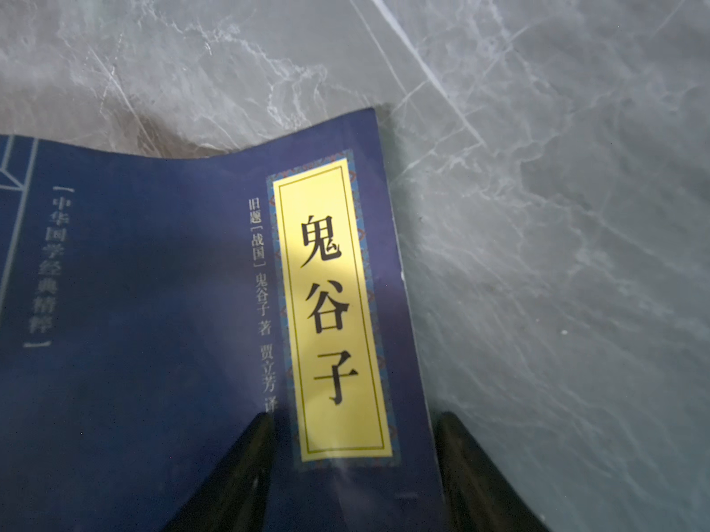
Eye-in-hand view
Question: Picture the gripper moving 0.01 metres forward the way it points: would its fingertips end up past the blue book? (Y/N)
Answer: N

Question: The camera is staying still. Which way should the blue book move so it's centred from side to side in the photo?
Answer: Right

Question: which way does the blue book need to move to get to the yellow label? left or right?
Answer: Right

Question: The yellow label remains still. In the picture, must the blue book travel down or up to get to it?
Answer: Down

